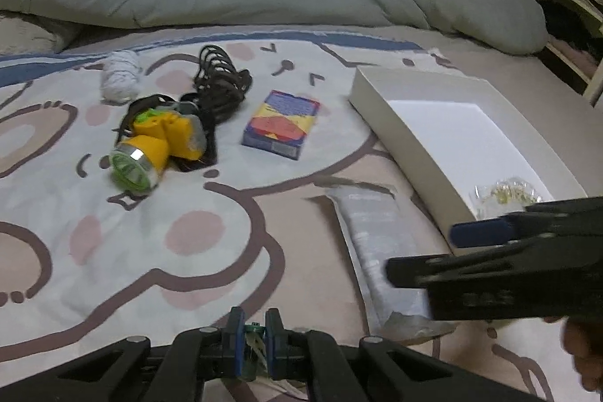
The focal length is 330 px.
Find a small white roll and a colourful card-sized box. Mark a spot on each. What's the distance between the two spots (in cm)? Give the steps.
Small white roll: at (121, 75), depth ≈ 33.5 cm
Colourful card-sized box: at (283, 124), depth ≈ 32.3 cm
Offset in the image plane ≈ 20.2 cm
Depth offset = 33.5 − 32.3 = 1.2 cm
Distance = √(offset in the image plane² + depth offset²) = √(20.2² + 1.2²) = 20.2 cm
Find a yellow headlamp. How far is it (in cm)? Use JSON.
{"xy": [154, 146], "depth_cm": 27.0}
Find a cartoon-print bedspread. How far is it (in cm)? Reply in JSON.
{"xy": [35, 226], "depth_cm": 24.7}
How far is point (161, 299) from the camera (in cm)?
21.8
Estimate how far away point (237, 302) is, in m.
0.223
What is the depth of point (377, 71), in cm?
36.1
